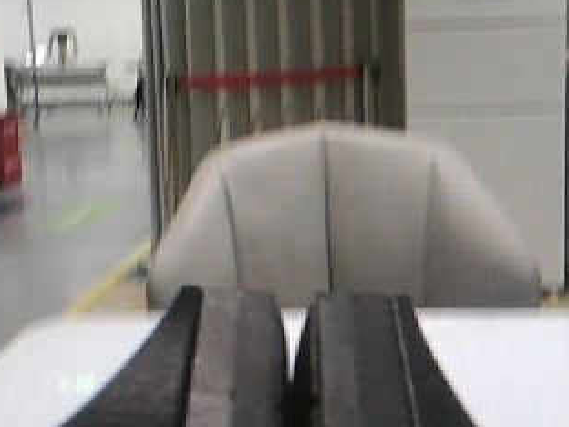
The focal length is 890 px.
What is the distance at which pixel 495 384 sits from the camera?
2.507 feet

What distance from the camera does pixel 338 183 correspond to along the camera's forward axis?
1262 mm

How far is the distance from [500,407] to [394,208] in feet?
1.761

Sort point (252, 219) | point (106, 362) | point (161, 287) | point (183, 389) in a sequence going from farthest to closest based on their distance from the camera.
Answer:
point (252, 219), point (161, 287), point (106, 362), point (183, 389)

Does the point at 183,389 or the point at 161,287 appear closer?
the point at 183,389

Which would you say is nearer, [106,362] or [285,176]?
[106,362]

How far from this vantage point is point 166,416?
0.088 meters

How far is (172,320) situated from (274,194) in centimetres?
113.4

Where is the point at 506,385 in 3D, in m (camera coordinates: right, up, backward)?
(0.185, -0.143, -0.759)

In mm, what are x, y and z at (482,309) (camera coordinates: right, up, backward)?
(253, -122, -1153)

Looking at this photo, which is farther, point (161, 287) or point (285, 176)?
point (285, 176)

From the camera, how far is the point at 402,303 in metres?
0.114

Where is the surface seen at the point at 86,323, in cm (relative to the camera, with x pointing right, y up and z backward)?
(-21.1, -11.7, -96.7)

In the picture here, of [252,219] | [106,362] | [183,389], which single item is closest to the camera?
[183,389]

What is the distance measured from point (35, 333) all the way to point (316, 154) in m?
0.490

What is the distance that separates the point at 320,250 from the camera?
4.107ft

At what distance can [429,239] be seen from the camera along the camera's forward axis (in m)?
1.207

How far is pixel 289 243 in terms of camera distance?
123.8 cm

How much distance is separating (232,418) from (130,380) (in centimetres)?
1.2

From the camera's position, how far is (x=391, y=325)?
0.108m

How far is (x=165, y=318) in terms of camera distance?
0.351 ft

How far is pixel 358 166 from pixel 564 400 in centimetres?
58.4
